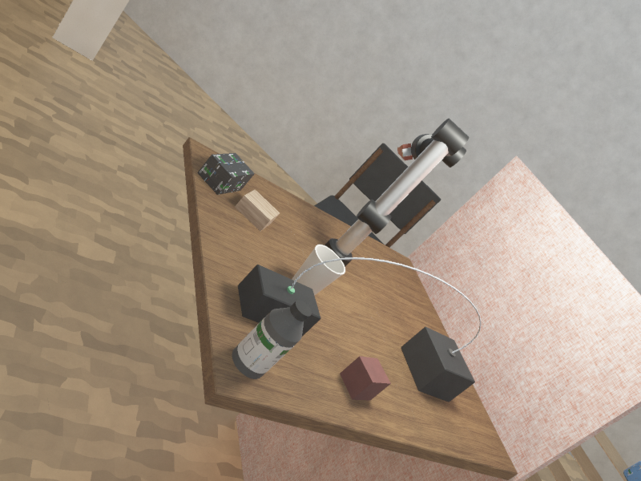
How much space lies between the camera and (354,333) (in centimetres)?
116.7

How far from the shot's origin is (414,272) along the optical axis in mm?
1664

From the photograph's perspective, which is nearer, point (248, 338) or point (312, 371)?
point (248, 338)

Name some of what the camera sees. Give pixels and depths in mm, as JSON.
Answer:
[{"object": "cube", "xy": [364, 378], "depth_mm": 985}, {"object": "cup", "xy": [320, 272], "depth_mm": 1081}, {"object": "bottle", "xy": [271, 340], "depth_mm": 817}, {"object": "box", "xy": [225, 173], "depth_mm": 1166}]

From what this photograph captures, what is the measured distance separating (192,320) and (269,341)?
5.128 ft

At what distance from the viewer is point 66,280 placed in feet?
6.572

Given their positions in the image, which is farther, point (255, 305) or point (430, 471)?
point (430, 471)

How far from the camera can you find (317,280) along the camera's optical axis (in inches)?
42.98

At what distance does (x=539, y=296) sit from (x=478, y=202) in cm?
35.9

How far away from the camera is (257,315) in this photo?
951 mm

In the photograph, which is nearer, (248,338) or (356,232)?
(248,338)

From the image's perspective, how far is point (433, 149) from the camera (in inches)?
47.90

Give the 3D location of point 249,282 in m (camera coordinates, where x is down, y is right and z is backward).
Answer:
(0.072, -0.122, -0.970)

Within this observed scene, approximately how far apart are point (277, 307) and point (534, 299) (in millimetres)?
709

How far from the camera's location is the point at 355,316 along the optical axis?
1.221m

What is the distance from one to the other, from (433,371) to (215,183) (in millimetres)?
596

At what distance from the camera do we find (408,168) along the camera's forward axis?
1.246 meters

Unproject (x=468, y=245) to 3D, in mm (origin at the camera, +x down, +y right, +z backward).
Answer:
(14, 410, -1568)
